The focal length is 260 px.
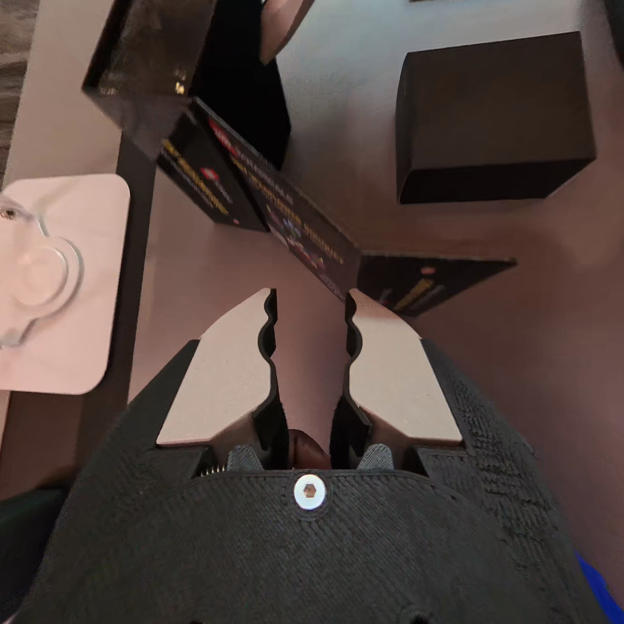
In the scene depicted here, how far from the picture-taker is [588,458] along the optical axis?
190 millimetres

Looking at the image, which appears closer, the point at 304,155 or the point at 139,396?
the point at 139,396

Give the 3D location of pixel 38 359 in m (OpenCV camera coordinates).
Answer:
(-0.272, 0.048, 0.260)

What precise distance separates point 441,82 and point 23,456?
49.1 centimetres

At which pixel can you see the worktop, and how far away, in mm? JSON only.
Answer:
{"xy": [473, 337], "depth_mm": 213}

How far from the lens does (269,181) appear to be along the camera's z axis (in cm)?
13.5

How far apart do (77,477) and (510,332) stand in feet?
1.317

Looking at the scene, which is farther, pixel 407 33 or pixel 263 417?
pixel 407 33

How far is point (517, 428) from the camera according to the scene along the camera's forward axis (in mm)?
199

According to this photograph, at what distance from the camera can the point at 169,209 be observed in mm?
269

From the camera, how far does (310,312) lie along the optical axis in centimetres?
23.5

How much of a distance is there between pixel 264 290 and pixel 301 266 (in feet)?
0.403

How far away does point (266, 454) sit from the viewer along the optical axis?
0.207 meters

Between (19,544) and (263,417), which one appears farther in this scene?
(19,544)

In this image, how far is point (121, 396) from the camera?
9.76 inches

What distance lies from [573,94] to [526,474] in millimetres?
264

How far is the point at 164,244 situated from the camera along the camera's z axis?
26.4 cm

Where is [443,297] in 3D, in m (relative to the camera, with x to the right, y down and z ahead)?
(0.075, -0.008, 0.150)
